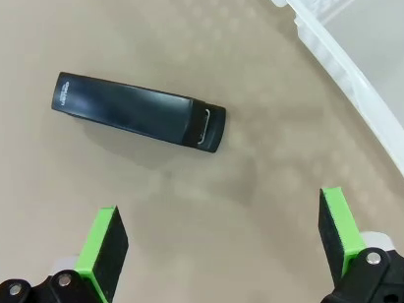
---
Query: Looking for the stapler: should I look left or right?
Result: Left.
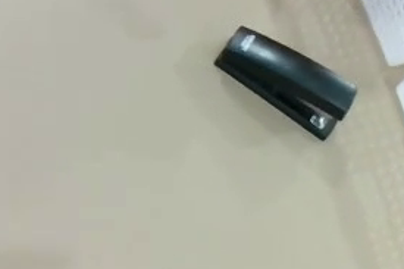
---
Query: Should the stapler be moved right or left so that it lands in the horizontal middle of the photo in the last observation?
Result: Left.
